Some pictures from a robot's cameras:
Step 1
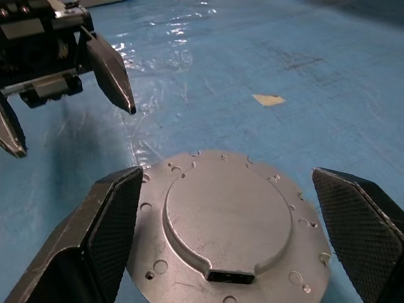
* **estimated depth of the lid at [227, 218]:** 4 inches
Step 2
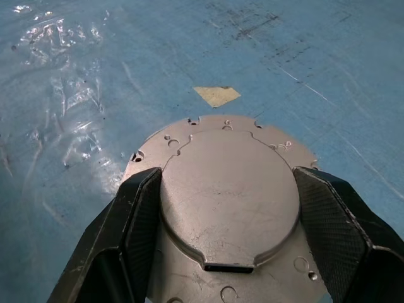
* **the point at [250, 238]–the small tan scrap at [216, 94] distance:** 5 inches
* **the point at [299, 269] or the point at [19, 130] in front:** the point at [299, 269]
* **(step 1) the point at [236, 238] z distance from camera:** 3 inches
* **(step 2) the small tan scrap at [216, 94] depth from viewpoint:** 8 inches
